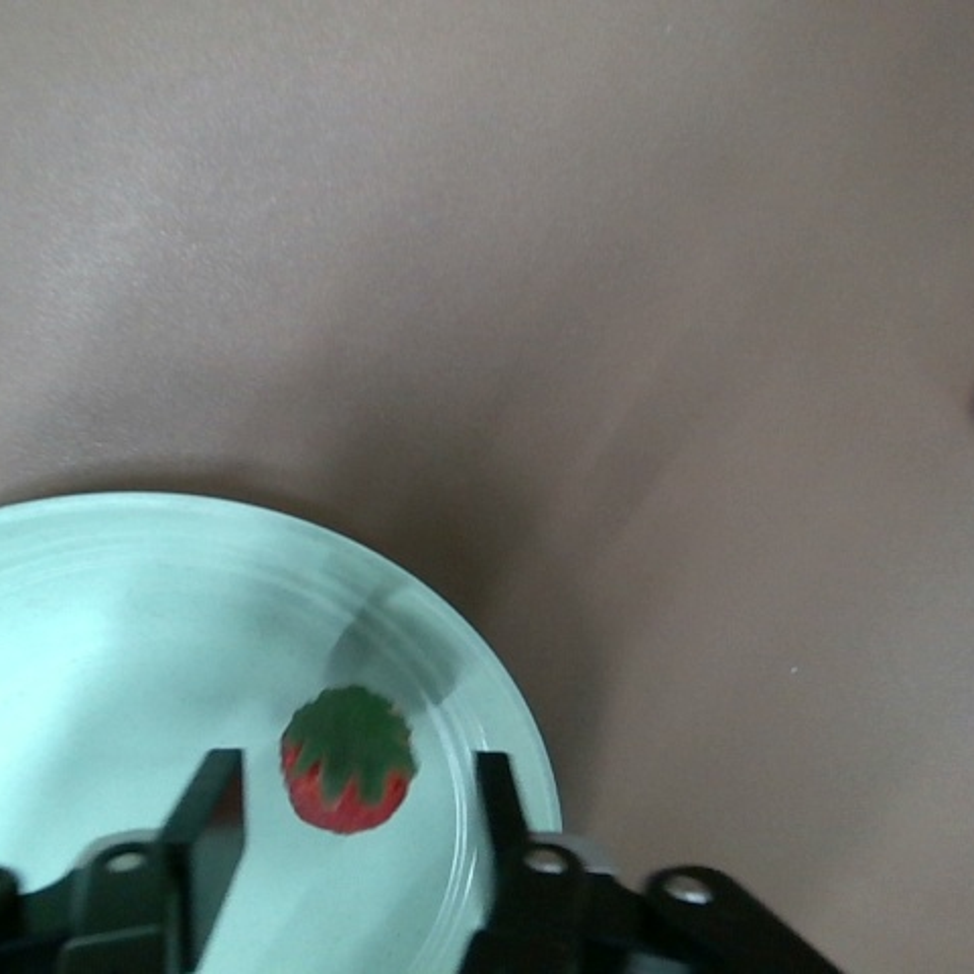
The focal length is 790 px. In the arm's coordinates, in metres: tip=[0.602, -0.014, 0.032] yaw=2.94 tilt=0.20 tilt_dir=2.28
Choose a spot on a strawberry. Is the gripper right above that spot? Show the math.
Strawberry: pixel (348, 755)
Where the gripper would land: (356, 791)
Error right in the picture ≈ -0.001 m
Error up in the picture ≈ 0.007 m
Picture right, in the arm's axes = (cos(yaw), sin(yaw)) = (cos(2.94), sin(2.94)) = (-0.980, 0.200)
Picture up, in the arm's axes = (-sin(yaw), cos(yaw)) = (-0.200, -0.980)
Move = error right × picture right + error up × picture up = -0.001 × (-0.980, 0.200) + 0.007 × (-0.200, -0.980) = (0.000, -0.007) m
Goal = tip + move = (0.602, -0.014) + (0.000, -0.007) = (0.602, -0.021) m
Distance to move = √(0.000² + (-0.007)²) = 0.007 m
Lined up (within 0.02 m)? 0.007 < 0.02, so yes
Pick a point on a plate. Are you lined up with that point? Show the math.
Plate: pixel (9, 688)
Where the gripper would land: (356, 791)
Error right in the picture ≈ -0.079 m
Error up in the picture ≈ 0.015 m
Picture right, in the arm's axes = (cos(yaw), sin(yaw)) = (cos(2.94), sin(2.94)) = (-0.980, 0.200)
Picture up, in the arm's axes = (-sin(yaw), cos(yaw)) = (-0.200, -0.980)
Move = error right × picture right + error up × picture up = -0.079 × (-0.980, 0.200) + 0.015 × (-0.200, -0.980) = (0.074, -0.030) m
Goal = tip + move = (0.602, -0.014) + (0.074, -0.030) = (0.676, -0.044) m
Distance to move = √(0.074² + (-0.030)²) = 0.080 m
Lined up (within 0.02 m)? 0.080 ≥ 0.02, so no
